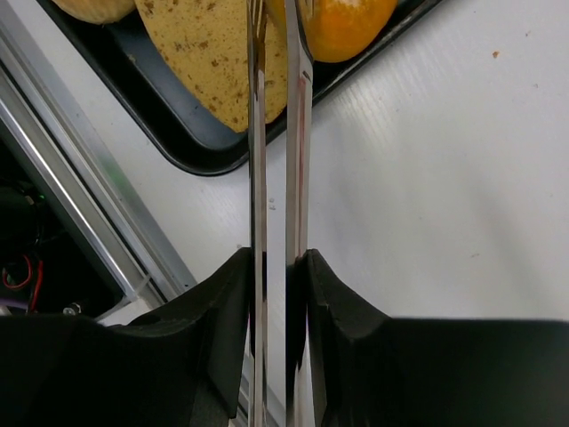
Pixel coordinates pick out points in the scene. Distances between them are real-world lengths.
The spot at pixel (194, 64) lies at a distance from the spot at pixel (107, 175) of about 112 mm.
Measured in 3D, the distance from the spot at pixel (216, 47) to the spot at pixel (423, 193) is 157 mm.
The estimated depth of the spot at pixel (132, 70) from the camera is 231 mm.
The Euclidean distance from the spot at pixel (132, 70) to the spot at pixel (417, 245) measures 225 mm.
